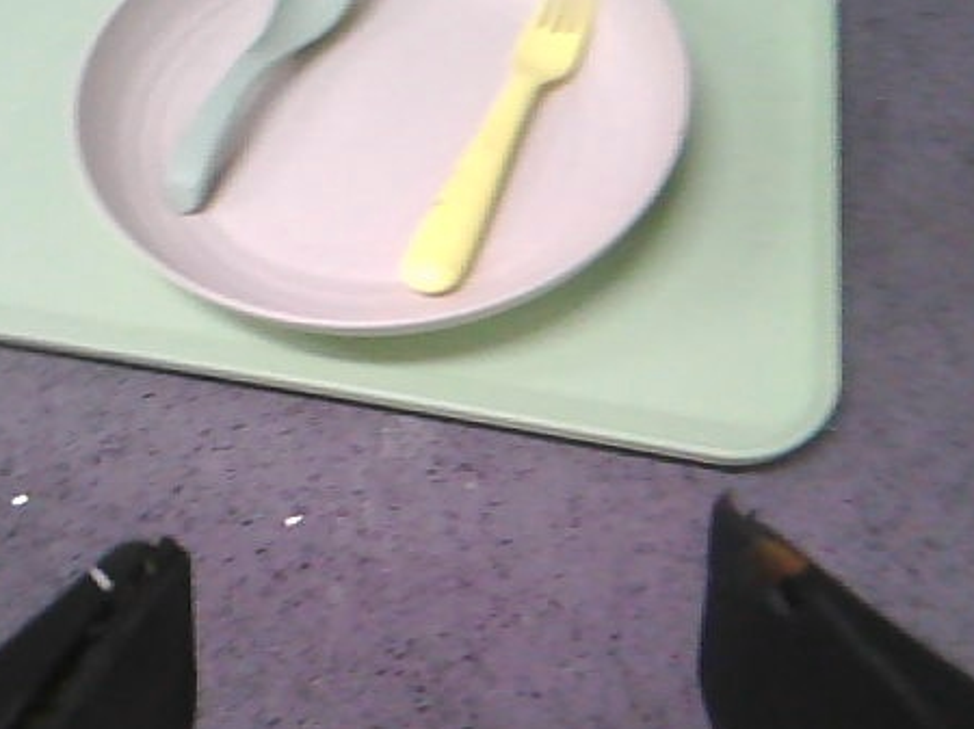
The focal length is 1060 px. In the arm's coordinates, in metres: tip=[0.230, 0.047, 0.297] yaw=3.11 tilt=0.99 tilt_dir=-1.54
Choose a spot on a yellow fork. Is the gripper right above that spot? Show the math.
Yellow fork: pixel (442, 247)
Spot straight below the gripper: below the image
Error right in the image ≈ -0.013 m
Error up in the image ≈ 0.192 m
Image right, in the arm's axes = (cos(yaw), sin(yaw)) = (cos(3.11), sin(3.11)) = (-1.000, 0.032)
Image up, in the arm's axes = (-sin(yaw), cos(yaw)) = (-0.032, -1.000)
Move = error right × image right + error up × image up = -0.013 × (-1.000, 0.032) + 0.192 × (-0.032, -1.000) = (0.007, -0.192) m
Goal = tip + move = (0.230, 0.047) + (0.007, -0.192) = (0.237, -0.145) m
Distance to move = √(0.007² + (-0.192)²) = 0.192 m
Lined up (within 0.02 m)? 0.192 ≥ 0.02, so no
